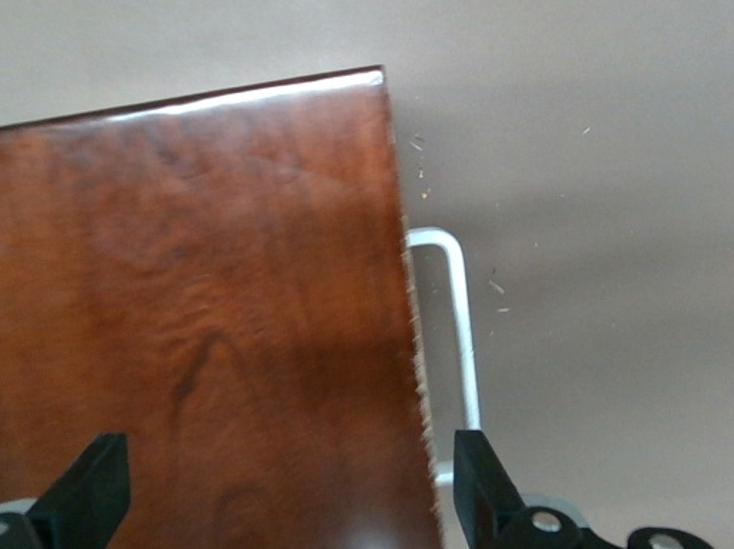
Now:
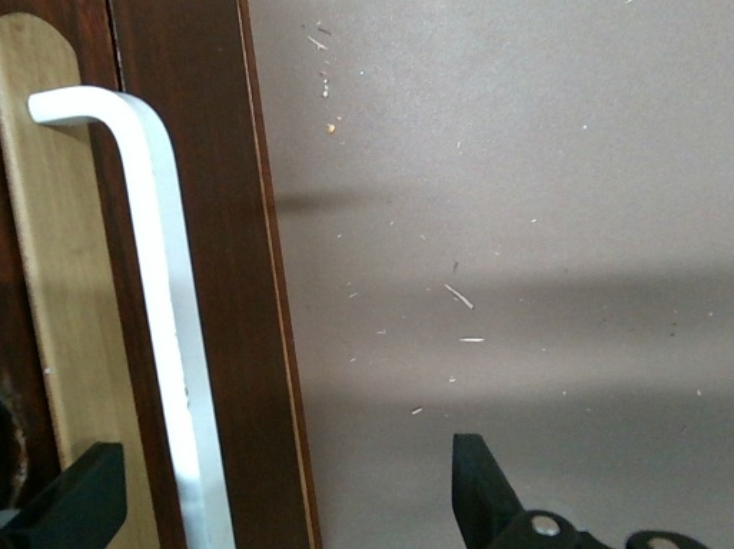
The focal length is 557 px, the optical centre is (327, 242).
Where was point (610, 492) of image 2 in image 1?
[572, 380]
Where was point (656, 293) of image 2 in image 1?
[594, 277]
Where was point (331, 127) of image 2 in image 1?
[424, 195]
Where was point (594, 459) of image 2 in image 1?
[564, 364]
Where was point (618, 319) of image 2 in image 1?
[577, 291]
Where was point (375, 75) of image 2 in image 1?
[451, 165]
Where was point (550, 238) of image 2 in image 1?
[544, 252]
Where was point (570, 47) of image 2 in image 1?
[555, 154]
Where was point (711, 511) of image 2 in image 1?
[617, 381]
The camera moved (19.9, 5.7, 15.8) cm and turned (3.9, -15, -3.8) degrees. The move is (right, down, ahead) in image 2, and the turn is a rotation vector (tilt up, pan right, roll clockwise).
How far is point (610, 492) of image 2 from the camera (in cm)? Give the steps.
Same point in image 1: (572, 380)
Lens distortion: small
Without the rotation = (572, 380) rotated by (-3.9, 15, 3.8) degrees = (769, 474)
Shift in x = 769 − 610 = 159 px
Pixels from centre = 769 − 327 = 442 px
Depth = (focal length × move right − pixels from centre × move ahead) / shift = (557 × 19.9 − 442 × 15.8) / 159 = (11084.3 − 6983.6) / 159 = 4100.7 / 159 = 25.8 cm
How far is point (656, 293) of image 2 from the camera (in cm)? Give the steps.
Same point in image 1: (594, 277)
Lens distortion: small
Without the rotation = (594, 277) rotated by (-3.9, 15, 3.8) degrees = (803, 352)
Shift in x = 803 − 656 = 147 px
Pixels from centre = 803 − 327 = 476 px
Depth = (focal length × move right − pixels from centre × move ahead) / shift = (557 × 19.9 − 476 × 15.8) / 147 = (11084.3 − 7520.8) / 147 = 3563.5 / 147 = 24.2 cm
